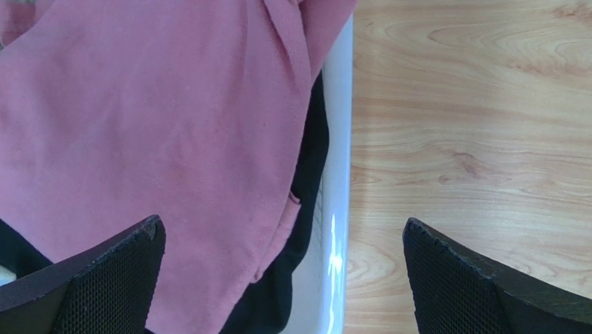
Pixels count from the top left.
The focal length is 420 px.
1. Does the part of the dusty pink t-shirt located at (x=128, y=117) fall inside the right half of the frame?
No.
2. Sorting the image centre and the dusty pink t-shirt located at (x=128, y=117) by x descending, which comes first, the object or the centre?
The centre.
